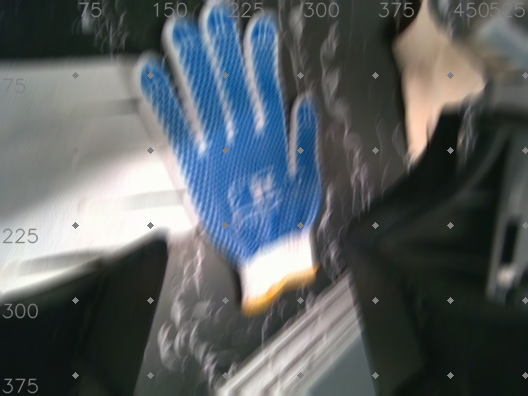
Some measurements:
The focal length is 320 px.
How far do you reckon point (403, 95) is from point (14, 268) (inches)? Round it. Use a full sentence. distance from point (403, 95) to point (14, 268) is roughly 15 inches
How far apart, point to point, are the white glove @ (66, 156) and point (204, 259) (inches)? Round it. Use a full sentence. Point (204, 259) lies at a distance from the white glove @ (66, 156) of about 5 inches.
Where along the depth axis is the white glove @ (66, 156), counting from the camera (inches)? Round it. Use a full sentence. From the look of it, the white glove @ (66, 156) is 7 inches from the camera.
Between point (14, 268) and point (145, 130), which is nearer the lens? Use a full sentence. The nearer to the camera, of point (145, 130) and point (14, 268), is point (14, 268).
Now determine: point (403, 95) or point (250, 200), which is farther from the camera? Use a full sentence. Comparing point (403, 95) with point (250, 200), the object at greater depth is point (403, 95).
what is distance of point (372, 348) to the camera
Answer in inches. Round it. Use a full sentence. The camera sees point (372, 348) at a depth of 5 inches.
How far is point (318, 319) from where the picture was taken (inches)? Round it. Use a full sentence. Point (318, 319) appears at a camera distance of 13 inches.
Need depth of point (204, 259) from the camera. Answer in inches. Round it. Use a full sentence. The camera sees point (204, 259) at a depth of 10 inches.
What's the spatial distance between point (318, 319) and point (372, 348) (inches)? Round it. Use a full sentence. Measured in 3D, the distance from point (318, 319) to point (372, 348) is 9 inches.
